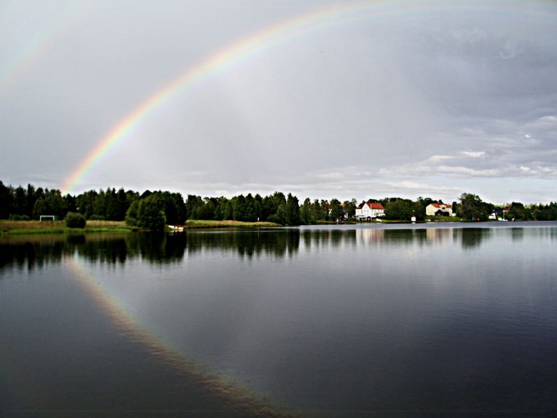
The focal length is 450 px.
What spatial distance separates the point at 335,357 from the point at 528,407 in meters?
5.15

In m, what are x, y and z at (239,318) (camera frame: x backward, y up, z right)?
(-18.78, -4.60, -1.62)

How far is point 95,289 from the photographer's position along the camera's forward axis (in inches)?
1033

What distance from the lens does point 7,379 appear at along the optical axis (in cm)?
1236

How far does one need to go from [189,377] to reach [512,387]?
8.34 meters

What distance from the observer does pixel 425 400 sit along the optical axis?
10.6 m

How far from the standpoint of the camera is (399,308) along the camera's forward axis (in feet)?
65.9

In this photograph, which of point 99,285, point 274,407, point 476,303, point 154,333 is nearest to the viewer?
point 274,407

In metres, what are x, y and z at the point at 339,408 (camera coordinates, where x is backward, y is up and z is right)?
(-10.23, -4.56, 1.39)

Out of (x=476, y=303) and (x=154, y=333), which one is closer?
(x=154, y=333)

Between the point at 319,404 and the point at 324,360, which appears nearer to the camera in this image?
the point at 319,404

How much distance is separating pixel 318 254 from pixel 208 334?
31.9m

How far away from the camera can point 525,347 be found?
14414 mm

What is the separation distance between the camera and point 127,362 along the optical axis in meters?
13.3

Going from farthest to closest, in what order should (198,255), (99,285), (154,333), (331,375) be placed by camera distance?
(198,255) > (99,285) > (154,333) > (331,375)

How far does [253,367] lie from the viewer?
42.0ft

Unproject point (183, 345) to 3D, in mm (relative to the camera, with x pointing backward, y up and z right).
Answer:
(-15031, -4574, -3194)

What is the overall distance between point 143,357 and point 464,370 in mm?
9422

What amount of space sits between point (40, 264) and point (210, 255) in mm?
15764

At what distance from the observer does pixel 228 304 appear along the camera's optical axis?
71.2 feet

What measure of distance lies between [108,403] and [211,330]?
6419mm

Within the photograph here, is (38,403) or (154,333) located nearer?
(38,403)

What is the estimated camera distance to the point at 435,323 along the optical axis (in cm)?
1755
